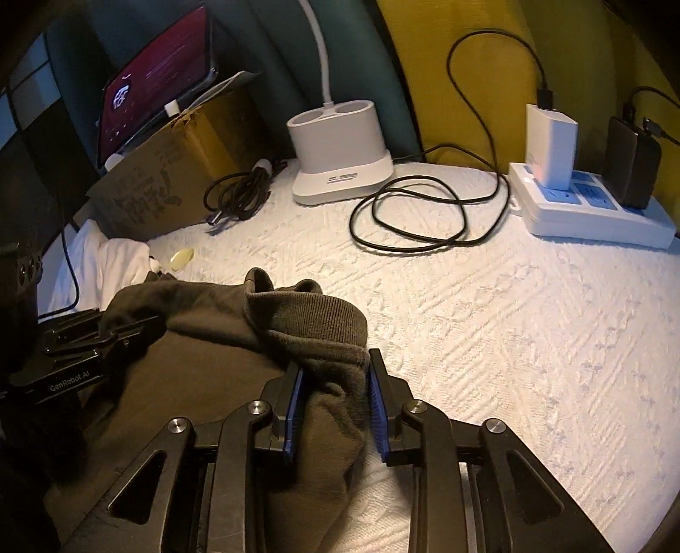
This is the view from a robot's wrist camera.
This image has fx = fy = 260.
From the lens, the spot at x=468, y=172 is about 21.0 cm away.
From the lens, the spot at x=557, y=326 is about 10.5 cm away.
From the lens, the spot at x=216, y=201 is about 24.9 cm away.
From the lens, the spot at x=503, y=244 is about 14.9 cm away.
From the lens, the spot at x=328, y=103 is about 21.8 cm away.
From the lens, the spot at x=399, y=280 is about 15.6 cm away.
